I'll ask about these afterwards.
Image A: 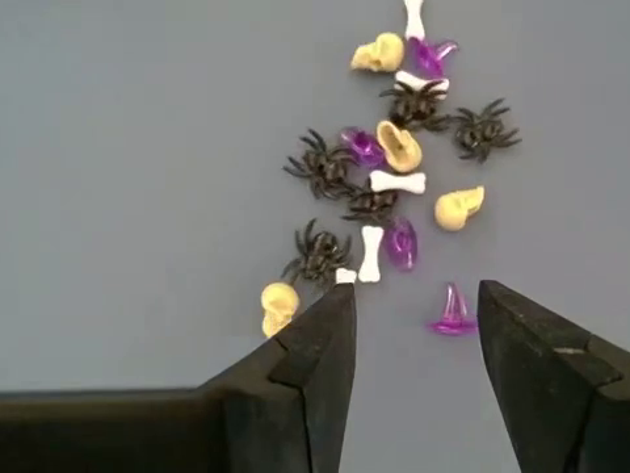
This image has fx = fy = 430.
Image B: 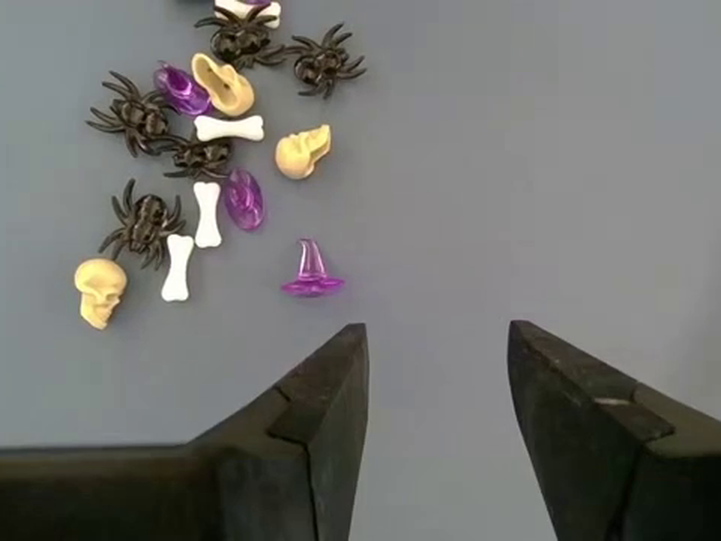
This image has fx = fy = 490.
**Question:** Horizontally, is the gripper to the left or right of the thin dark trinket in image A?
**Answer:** Left

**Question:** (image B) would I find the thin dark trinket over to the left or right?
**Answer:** Left

